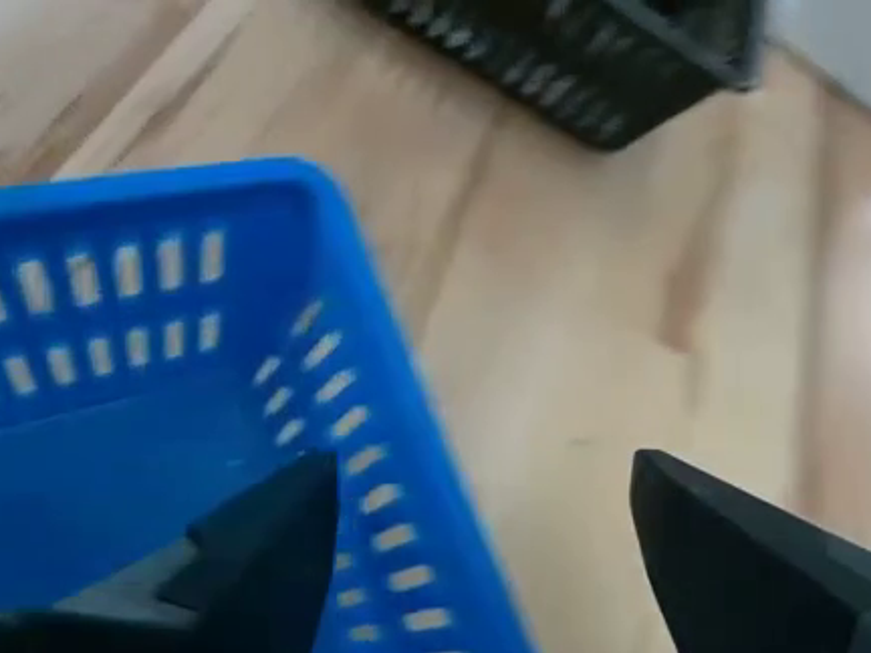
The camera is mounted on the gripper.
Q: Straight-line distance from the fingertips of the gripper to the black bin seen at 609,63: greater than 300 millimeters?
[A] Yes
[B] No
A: [B] No
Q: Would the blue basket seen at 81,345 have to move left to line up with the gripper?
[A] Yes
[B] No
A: [B] No
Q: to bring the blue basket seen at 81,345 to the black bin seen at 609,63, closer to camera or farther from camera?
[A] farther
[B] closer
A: [A] farther
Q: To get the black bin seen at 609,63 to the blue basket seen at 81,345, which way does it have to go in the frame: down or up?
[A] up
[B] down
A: [B] down
